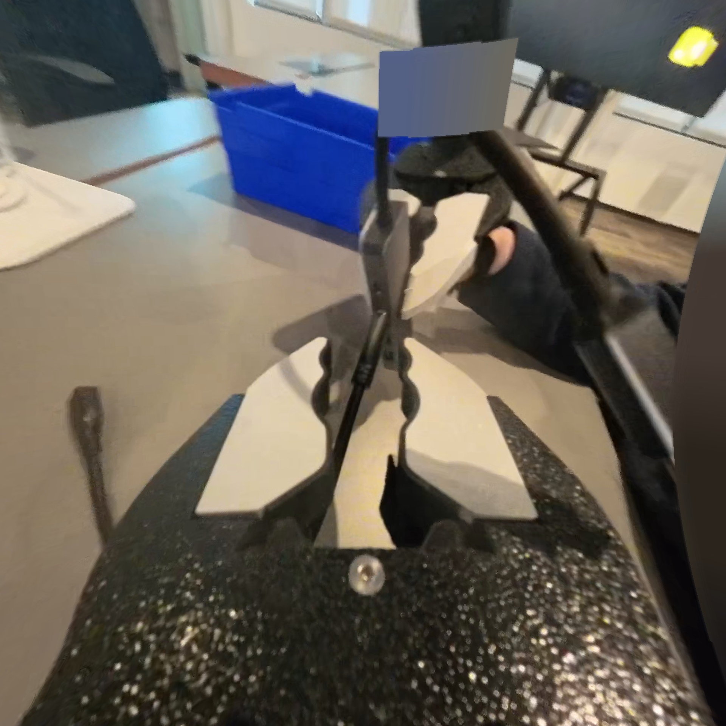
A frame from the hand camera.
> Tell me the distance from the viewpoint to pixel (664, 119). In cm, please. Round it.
294 centimeters
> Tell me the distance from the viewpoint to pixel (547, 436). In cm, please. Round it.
25 centimeters
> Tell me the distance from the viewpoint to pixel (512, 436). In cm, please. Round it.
8 centimeters
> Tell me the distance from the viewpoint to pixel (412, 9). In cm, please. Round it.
283 centimeters
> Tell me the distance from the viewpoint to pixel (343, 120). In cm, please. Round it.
48 centimeters
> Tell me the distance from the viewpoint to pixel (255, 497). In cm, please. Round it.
7 centimeters
